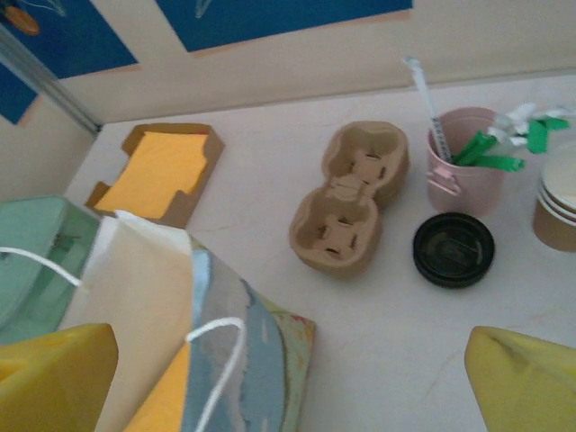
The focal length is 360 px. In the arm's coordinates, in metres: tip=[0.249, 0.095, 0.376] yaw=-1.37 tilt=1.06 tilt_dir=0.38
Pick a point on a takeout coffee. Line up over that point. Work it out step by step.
Takeout coffee: pixel (559, 223)
Where the gripper would land: (392, 414)
Offset right in the image ≈ 0.197 m
Offset up in the image ≈ 0.164 m
Image right, in the arm's axes = (cos(yaw), sin(yaw)) = (cos(-1.37), sin(-1.37)) = (0.199, -0.980)
Image up, in the arm's axes = (-sin(yaw), cos(yaw)) = (0.980, 0.199)
Move = offset right · image right + offset up · image up = 0.197 · (0.199, -0.980) + 0.164 · (0.980, 0.199) = (0.200, -0.160) m
New position = tip + move = (0.249, 0.095) + (0.200, -0.160) = (0.449, -0.065) m
Distance to move = √(0.200² + (-0.160)²) = 0.256 m
Lined up to begin with (within 0.02 m)? 0.256 ≥ 0.02, so no
